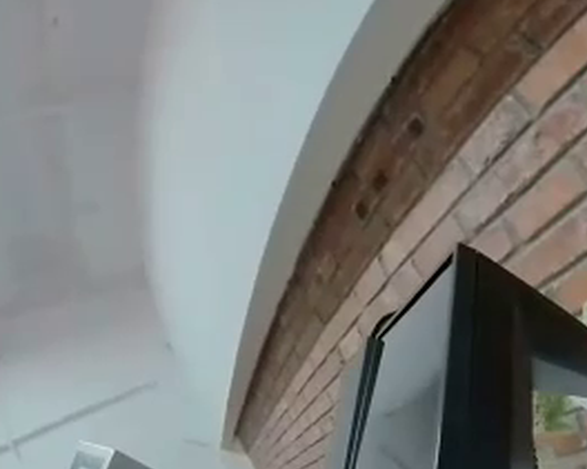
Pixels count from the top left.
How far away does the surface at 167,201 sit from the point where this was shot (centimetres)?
164.6
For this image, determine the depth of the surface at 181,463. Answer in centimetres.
234.0
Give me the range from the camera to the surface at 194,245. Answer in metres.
1.343
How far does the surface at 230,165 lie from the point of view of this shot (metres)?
0.884
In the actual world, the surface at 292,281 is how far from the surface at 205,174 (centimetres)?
40.4
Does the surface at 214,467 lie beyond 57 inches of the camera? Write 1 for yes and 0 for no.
1
